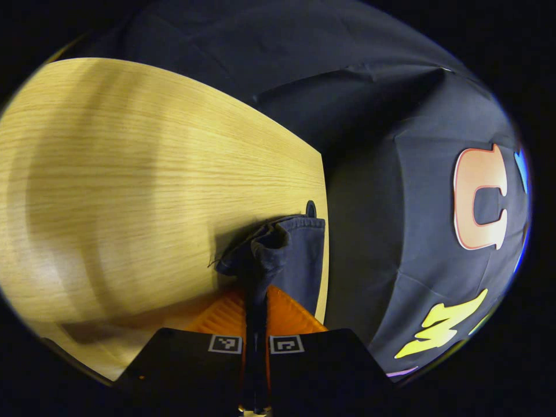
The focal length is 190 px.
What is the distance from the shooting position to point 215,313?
0.087 metres

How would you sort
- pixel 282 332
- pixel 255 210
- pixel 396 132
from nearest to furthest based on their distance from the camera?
pixel 282 332
pixel 255 210
pixel 396 132

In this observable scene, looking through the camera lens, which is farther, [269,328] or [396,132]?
[396,132]

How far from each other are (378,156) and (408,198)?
4.55 inches

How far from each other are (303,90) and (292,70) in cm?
5.9

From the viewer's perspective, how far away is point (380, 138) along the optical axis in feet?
1.041

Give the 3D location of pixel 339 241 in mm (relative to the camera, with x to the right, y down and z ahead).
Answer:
(143, 84, 404)

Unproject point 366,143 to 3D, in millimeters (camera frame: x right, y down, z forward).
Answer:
(188, -154, 337)

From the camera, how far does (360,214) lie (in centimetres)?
37.2

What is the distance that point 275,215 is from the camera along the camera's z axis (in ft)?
0.649

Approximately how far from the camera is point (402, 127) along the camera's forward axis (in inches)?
11.16

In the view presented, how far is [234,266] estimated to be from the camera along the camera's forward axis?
0.126 metres

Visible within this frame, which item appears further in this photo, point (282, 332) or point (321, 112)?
point (321, 112)

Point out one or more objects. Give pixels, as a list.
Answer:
- jeans (297, 246)
- table (123, 191)

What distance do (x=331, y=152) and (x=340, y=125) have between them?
0.075 m

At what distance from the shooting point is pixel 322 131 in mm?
377

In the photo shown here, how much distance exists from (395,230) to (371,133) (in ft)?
0.764

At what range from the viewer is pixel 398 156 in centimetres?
30.6
